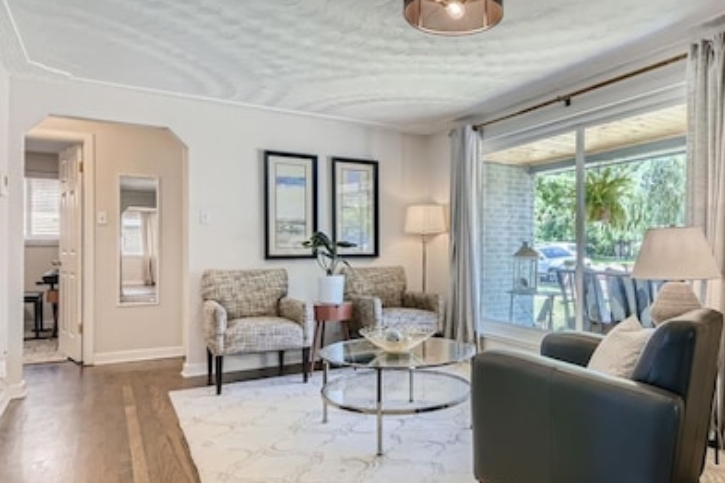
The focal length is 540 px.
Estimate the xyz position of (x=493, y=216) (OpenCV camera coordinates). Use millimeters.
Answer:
(1258, -237, 4990)

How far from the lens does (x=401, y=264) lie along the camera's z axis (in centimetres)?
573

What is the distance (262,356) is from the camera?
5.13 metres

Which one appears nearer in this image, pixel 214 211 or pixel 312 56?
pixel 312 56

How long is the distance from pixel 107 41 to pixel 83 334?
116 inches

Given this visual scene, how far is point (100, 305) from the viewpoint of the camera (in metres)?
5.51

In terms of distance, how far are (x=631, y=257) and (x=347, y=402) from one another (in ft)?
7.25

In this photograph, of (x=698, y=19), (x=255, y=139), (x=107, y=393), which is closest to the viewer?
(x=698, y=19)

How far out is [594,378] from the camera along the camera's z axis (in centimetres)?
183

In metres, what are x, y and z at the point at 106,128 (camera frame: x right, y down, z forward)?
(-2.38, -1.07, 5.56)

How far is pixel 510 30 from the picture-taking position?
306 cm

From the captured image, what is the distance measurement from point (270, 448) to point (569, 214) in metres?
2.79

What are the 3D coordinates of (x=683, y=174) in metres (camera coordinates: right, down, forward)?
(2.07, -0.44, 3.21)

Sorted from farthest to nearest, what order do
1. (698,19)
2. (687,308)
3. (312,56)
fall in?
1. (312,56)
2. (698,19)
3. (687,308)

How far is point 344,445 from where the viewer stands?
117 inches

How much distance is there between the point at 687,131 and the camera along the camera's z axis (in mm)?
2938

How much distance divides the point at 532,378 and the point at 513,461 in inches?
14.4

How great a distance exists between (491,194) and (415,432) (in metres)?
2.63

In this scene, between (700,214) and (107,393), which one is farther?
(107,393)

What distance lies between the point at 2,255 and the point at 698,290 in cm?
438

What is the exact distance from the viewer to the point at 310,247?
5236 millimetres

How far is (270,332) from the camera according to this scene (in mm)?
4360
